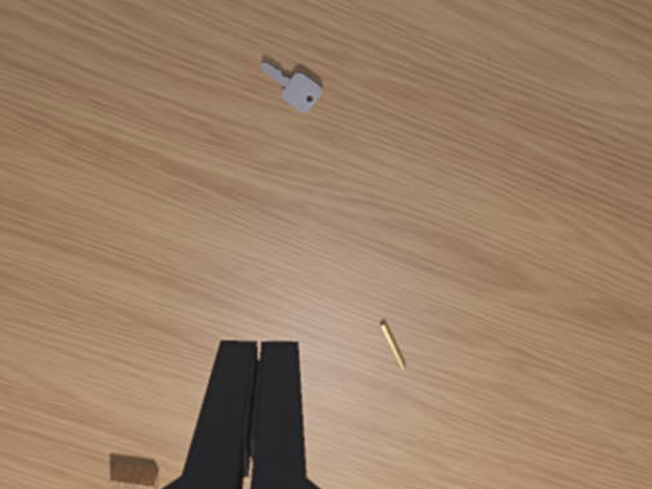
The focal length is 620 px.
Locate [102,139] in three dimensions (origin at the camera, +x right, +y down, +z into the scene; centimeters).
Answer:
(-13.9, -6.6, 38.0)

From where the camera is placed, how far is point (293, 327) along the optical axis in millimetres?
450

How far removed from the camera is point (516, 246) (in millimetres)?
410

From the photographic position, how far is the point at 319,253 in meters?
0.417

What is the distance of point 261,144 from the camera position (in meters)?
0.379

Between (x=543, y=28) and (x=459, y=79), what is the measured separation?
5.1 cm

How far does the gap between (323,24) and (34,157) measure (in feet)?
0.660

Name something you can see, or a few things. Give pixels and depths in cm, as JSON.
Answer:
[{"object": "block", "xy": [131, 486], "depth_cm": 51.6}, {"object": "key", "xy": [295, 87], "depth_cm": 35.7}]

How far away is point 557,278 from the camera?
42.2 centimetres

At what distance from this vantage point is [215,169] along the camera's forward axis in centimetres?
38.9

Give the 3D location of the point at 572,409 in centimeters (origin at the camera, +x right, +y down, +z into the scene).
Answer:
(18.7, 12.5, 48.1)

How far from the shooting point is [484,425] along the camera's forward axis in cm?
49.2

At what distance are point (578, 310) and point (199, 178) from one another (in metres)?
0.273

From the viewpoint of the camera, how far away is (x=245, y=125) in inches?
14.70
